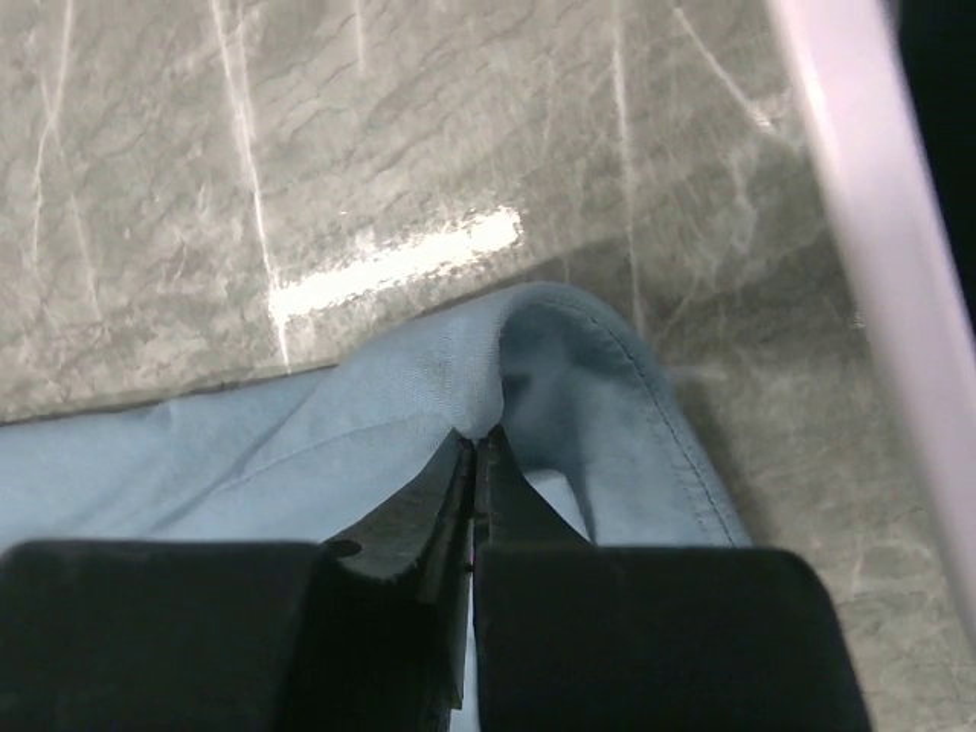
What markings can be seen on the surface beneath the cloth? Pale scratches and crease-like lines
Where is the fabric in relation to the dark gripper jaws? The fabric is pinched between the tips of the gripper jaws.
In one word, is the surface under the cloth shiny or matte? Shiny
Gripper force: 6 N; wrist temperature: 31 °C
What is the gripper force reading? 6 N
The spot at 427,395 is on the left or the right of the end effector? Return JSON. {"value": "left"}
